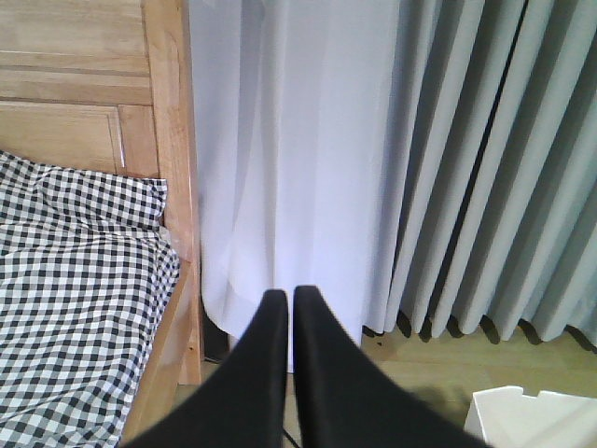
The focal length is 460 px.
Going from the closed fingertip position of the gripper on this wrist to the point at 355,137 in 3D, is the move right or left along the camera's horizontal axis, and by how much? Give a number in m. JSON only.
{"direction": "right", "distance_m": 0.145}

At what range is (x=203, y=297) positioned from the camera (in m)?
1.102

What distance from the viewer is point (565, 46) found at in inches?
39.17

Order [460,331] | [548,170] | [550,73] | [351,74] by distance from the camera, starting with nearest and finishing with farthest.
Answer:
[351,74], [550,73], [548,170], [460,331]

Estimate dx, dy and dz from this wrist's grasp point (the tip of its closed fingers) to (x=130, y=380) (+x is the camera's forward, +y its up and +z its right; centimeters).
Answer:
(50.9, -20.5, -21.3)

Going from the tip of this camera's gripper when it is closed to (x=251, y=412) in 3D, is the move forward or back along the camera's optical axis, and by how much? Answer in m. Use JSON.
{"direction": "back", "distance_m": 0.054}

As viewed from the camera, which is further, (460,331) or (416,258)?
(460,331)

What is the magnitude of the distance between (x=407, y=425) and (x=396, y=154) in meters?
1.079

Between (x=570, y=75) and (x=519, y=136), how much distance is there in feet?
0.569

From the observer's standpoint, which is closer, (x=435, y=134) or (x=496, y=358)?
(x=435, y=134)

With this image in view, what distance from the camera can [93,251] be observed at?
770 millimetres

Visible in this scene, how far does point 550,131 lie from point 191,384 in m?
1.083

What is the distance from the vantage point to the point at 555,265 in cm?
132.6

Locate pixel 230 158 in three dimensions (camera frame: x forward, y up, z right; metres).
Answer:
(1.030, 0.107, -0.127)

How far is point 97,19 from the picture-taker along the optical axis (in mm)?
791

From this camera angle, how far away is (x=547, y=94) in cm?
104.6

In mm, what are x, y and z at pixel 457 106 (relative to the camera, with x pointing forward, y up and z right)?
(1107, 237, 404)

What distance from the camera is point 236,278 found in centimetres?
109.3

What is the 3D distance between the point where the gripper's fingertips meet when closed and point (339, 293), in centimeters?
103.4

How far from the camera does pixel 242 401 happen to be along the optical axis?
0.230 feet

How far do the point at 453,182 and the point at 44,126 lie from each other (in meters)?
0.919

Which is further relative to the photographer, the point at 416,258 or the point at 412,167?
the point at 416,258

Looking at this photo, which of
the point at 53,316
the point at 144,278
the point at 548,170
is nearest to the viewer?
the point at 53,316

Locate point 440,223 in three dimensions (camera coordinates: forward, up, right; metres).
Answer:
(1.218, -0.046, 0.401)

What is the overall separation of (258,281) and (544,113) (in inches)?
29.99

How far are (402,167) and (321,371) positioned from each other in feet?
3.523

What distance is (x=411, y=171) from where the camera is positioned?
116.4 cm
